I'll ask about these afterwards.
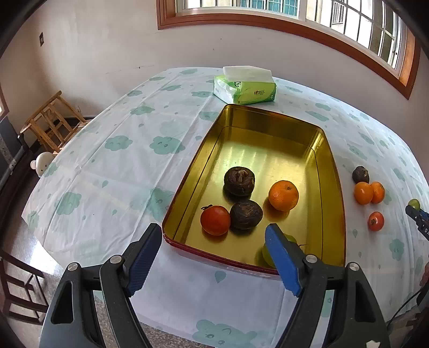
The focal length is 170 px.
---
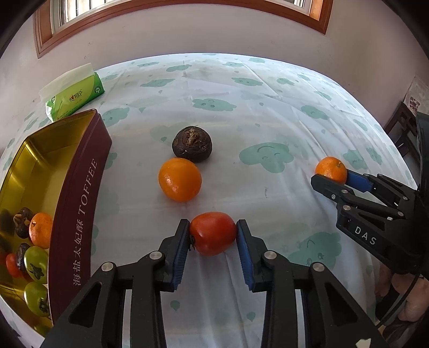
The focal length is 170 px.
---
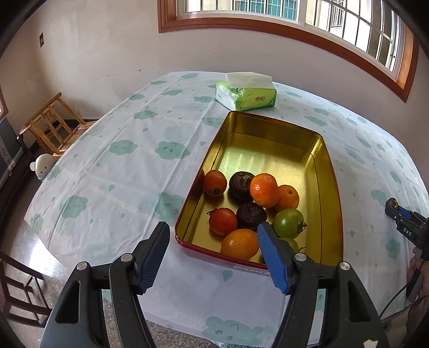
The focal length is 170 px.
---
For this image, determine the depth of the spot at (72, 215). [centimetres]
19.2

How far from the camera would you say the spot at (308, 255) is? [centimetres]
16.9

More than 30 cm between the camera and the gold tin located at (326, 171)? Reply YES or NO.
NO

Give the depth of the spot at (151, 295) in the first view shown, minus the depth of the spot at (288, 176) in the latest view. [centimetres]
-11.2

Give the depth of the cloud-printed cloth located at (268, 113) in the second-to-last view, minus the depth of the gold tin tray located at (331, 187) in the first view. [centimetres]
5.9

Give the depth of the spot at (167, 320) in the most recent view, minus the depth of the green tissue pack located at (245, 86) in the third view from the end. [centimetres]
-19.2

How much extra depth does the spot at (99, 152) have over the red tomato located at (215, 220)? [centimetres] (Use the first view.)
10.0

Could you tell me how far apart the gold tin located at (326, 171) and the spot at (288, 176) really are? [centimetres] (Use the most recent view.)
6.4

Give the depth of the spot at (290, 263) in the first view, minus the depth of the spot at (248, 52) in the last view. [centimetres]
-56.5

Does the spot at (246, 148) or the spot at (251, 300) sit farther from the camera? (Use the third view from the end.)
spot at (246, 148)

